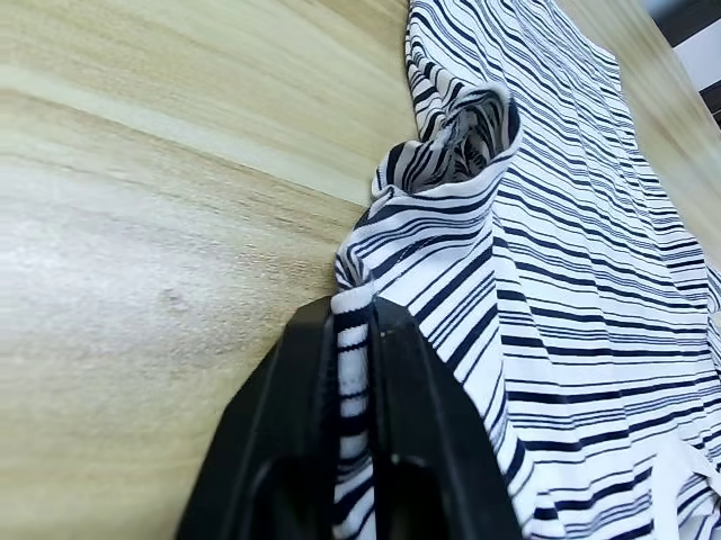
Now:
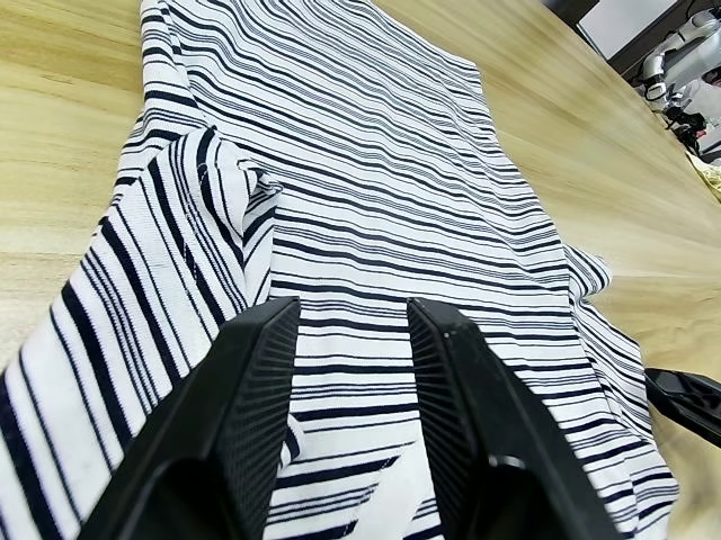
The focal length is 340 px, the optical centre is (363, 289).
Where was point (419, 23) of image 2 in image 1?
[572, 9]
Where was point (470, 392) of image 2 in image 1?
on the gripper
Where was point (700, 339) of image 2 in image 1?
out of view
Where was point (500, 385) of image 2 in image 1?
on the gripper
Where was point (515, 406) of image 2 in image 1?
on the gripper
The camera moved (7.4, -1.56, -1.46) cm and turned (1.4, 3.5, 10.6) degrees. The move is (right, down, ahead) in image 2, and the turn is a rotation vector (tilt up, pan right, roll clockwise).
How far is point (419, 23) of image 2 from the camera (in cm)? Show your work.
In image 1: (572, 9)
Lens distortion: small
Without the rotation = (572, 9) rotated by (-1.4, -3.5, -10.6) degrees = (490, 1)
Shift in x = 490 - 419 = 71 px
Pixels from centre = 490 - 363 = 127 px
Depth = (focal length · move right - pixels from centre · move ahead) / shift = (340 · 7.4 - 127 · (-1.46)) / 71 = (2516 - (-185.42)) / 71 = 2701.42 / 71 = 38.0 cm
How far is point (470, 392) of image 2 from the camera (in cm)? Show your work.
In image 1: it moves with the camera, so can't triangulate
Estimated depth ≈ 6.1 cm
